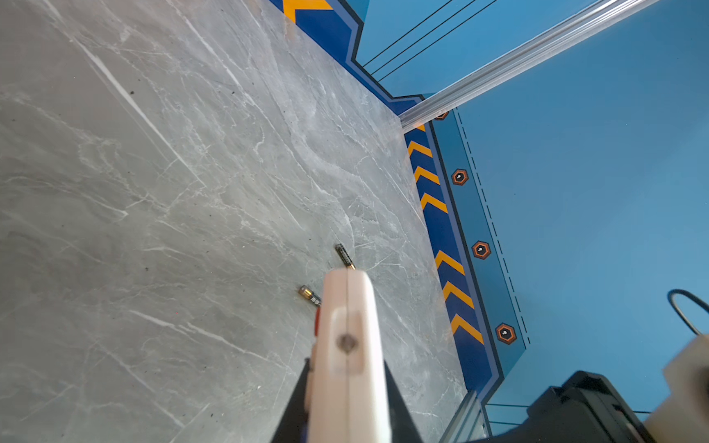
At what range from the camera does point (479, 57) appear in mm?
698

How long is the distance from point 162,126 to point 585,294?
80.4 centimetres

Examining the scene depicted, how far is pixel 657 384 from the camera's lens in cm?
55.0

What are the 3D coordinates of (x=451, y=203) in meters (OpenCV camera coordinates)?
(0.275, -0.049, 0.798)

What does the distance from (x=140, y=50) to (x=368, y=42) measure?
0.47m

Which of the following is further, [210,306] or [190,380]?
[210,306]

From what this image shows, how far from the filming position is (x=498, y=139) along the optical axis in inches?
29.19

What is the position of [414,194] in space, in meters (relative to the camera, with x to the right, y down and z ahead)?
(0.159, -0.069, 0.749)

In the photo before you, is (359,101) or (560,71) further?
(560,71)

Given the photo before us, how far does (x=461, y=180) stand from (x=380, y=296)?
0.47 meters

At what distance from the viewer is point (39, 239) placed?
0.16m

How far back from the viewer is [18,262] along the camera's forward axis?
0.499 feet

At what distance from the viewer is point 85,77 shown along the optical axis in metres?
0.20

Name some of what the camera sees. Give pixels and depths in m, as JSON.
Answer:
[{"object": "remote", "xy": [348, 316], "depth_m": 0.069}]

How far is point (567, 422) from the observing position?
0.14 m

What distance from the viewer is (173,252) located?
221 mm

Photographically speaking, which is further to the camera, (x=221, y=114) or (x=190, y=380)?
(x=221, y=114)

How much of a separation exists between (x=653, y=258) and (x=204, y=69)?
2.726 feet
